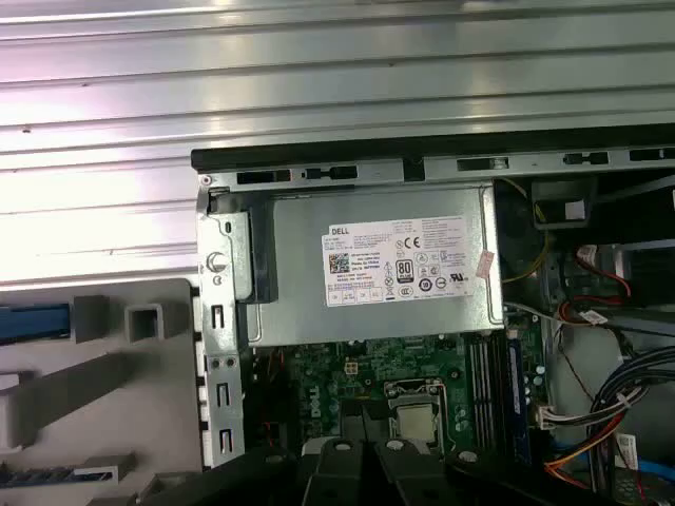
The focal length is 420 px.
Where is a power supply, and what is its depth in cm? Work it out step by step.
Pixel: (385, 265)
Edge pixels: (366, 187), (376, 338)
Size in pixels = √((376 − 366)² + (338 − 187)²) = 151 px
Real size ≈ 7.9 cm
Distance from the camera = focal length × real size ÷ size in pixels = 420 × 7.9 ÷ 151 = 22.0 cm
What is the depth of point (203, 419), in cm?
36.8
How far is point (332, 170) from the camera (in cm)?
21.1
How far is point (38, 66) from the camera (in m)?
0.38
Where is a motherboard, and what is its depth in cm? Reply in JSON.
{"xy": [411, 391], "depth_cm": 35.8}
